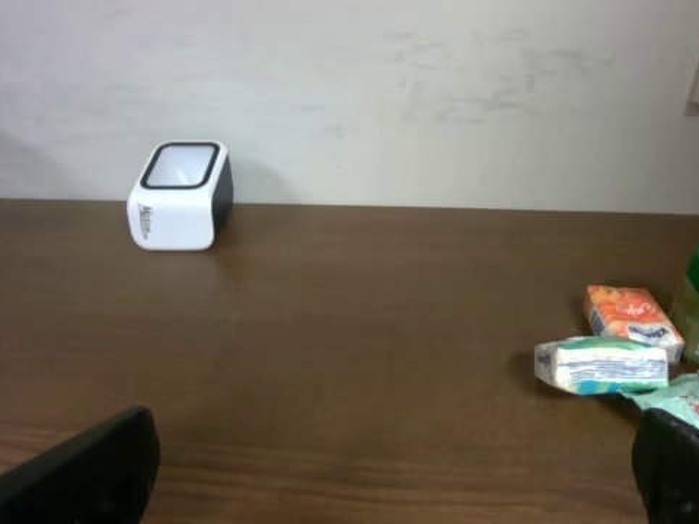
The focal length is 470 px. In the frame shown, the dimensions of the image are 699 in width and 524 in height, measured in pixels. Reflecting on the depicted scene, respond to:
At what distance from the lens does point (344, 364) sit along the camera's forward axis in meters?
0.364

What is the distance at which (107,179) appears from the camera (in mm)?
660

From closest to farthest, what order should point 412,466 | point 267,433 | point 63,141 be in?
point 412,466, point 267,433, point 63,141

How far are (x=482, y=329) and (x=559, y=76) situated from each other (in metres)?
0.328

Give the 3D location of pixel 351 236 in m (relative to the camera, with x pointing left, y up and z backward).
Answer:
(-0.004, 0.030, -0.556)

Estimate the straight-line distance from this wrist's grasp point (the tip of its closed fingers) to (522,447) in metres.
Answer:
0.232

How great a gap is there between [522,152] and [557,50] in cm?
12.0

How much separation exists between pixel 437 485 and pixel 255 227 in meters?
0.393

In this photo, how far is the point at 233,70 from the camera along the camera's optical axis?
57.0 centimetres

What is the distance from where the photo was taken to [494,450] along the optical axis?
0.288m

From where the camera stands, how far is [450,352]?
1.211 ft

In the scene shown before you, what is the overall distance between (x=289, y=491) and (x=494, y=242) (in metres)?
0.360

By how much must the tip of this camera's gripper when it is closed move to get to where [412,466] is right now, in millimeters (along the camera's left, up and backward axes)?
(-30, -88, -187)

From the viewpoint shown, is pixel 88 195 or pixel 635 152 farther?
pixel 88 195

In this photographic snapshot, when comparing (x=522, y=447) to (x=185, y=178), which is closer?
(x=522, y=447)

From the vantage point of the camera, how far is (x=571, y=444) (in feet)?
0.942

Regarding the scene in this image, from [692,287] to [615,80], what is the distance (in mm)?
300

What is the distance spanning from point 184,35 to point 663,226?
61.8 centimetres

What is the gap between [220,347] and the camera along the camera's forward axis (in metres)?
0.389

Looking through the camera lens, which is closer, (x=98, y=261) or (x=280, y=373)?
(x=280, y=373)

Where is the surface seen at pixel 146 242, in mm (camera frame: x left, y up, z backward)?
(218, 21, -530)

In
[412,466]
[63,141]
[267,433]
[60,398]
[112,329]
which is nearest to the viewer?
[412,466]

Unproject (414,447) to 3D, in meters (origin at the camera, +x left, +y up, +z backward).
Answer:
(-0.041, -0.116, -0.293)

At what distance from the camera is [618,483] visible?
261mm

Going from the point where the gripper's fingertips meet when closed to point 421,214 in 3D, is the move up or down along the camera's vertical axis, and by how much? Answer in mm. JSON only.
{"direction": "up", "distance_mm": 95}

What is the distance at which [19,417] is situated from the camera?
335 mm

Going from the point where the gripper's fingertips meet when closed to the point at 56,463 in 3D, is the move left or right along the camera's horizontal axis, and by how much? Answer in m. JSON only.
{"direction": "left", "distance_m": 0.051}
